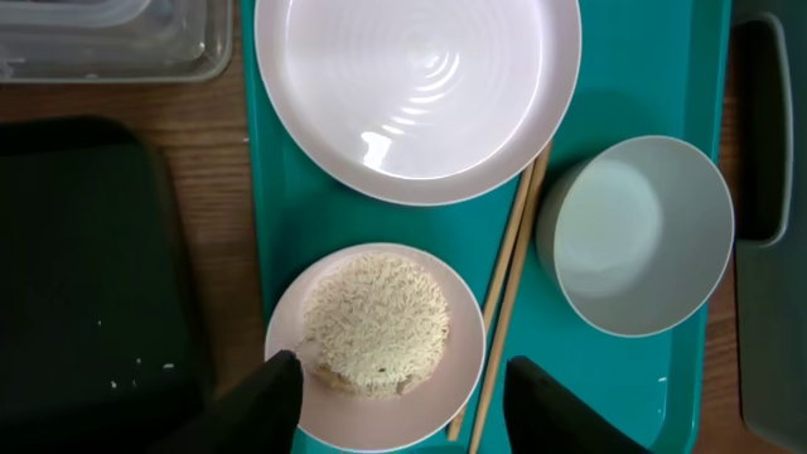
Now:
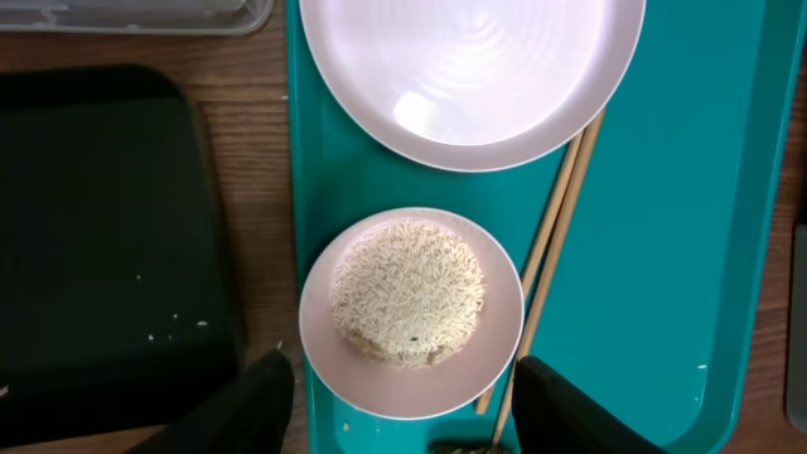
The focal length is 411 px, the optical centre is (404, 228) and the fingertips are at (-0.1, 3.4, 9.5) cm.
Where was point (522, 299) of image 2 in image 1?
[483, 325]
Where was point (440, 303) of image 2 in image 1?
[406, 333]
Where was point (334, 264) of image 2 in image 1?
[301, 299]
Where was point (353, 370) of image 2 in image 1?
[323, 405]
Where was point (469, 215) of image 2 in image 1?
[429, 247]
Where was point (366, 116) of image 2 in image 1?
[324, 155]
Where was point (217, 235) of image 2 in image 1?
[180, 276]
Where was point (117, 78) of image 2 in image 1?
[75, 129]
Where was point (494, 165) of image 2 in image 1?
[452, 198]
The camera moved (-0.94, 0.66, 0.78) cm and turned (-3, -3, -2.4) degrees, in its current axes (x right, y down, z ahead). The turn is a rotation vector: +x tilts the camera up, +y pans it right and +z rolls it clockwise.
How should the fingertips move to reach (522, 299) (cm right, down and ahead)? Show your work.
Same point in image 1: (483, 325)
Lens distortion: small
With the camera's turn undone = (483, 325) rotated by (3, 3, 2.4) degrees = (501, 307)
Shift in x = 501 - 522 = -21 px
Pixels from centre = 501 - 404 = 97 px
Depth = (focal length * move right - pixels from centre * move ahead) / shift = (411 * (-0.94) - 97 * 0.78) / (-21) = (-386.34 - 75.66) / (-21) = -462 / (-21) = 22.0 cm
Right of the camera = (x - centre x) * depth / focal length = (522 - 404) * 22.0 / 411 = 6.3 cm
Down from the camera = (y - centre y) * depth / focal length = (299 - 228) * 22.0 / 411 = 3.8 cm
Offset = (right, down, depth) - fingertips = (6.3, 3.8, 22.0) - (-0.1, 3.4, 9.5) = (6.4, 0.4, 12.5) cm
Between the fingers? no
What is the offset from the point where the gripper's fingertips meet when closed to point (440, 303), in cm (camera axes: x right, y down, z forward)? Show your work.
Same point in image 1: (406, 333)
Lens distortion: small
With the camera's turn undone = (406, 333) rotated by (3, 3, 2.4) degrees = (423, 311)
Shift in x = 423 - 440 = -17 px
Pixels from centre = 423 - 404 = 19 px
Depth = (focal length * move right - pixels from centre * move ahead) / shift = (411 * (-0.94) - 19 * 0.78) / (-17) = (-386.34 - 14.82) / (-17) = -401.16 / (-17) = 23.6 cm
Right of the camera = (x - centre x) * depth / focal length = (440 - 404) * 23.6 / 411 = 2.1 cm
Down from the camera = (y - centre y) * depth / focal length = (303 - 228) * 23.6 / 411 = 4.3 cm
Offset = (right, down, depth) - fingertips = (2.1, 4.3, 23.6) - (-0.1, 3.4, 9.5) = (2.2, 0.9, 14.1) cm
Between the fingers? no
